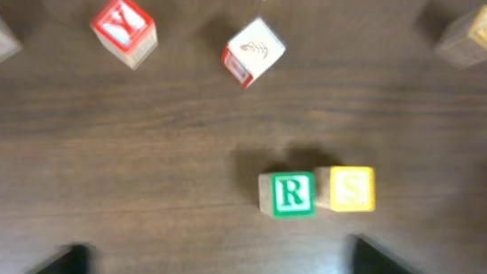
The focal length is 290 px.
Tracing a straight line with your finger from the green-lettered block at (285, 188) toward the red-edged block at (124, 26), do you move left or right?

left

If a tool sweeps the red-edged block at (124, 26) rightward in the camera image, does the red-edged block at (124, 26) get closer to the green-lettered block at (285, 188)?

yes

